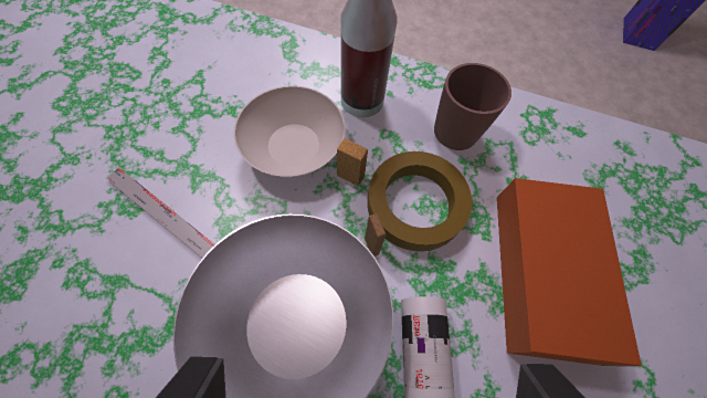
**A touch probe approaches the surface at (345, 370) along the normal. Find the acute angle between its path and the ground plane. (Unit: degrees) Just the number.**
41

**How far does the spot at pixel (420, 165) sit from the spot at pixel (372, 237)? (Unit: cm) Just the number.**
11.3

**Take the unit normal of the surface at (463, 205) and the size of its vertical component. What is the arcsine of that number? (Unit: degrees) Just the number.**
90

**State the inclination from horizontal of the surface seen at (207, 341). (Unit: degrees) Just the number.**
63

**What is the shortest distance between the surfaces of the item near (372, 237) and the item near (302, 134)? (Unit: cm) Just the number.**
8.3

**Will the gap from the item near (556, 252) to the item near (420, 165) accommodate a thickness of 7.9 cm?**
no

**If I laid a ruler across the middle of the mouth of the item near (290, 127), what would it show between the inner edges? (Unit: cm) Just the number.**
12.2

